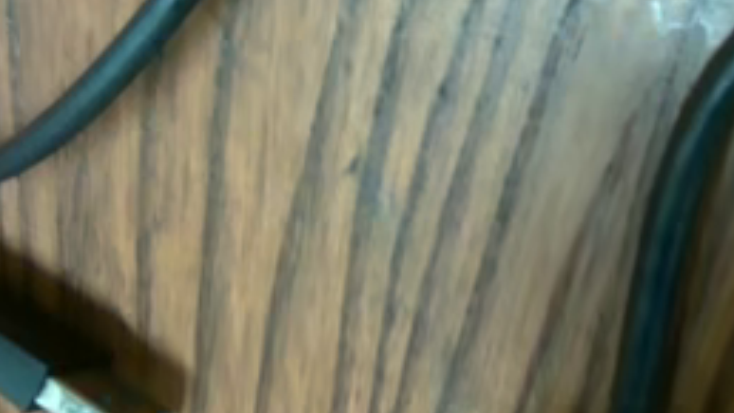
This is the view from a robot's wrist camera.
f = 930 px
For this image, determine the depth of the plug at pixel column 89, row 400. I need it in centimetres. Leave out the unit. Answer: 12.5
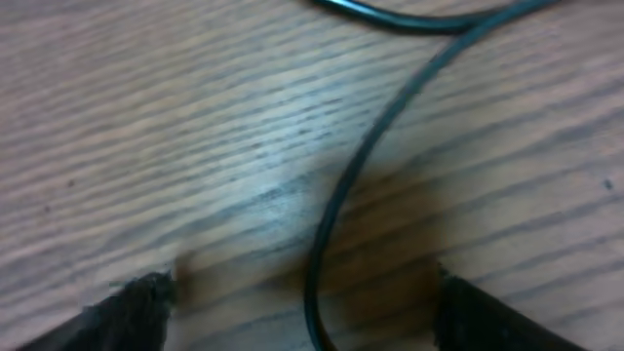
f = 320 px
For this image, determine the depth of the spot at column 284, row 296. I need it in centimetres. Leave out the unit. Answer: 10.3
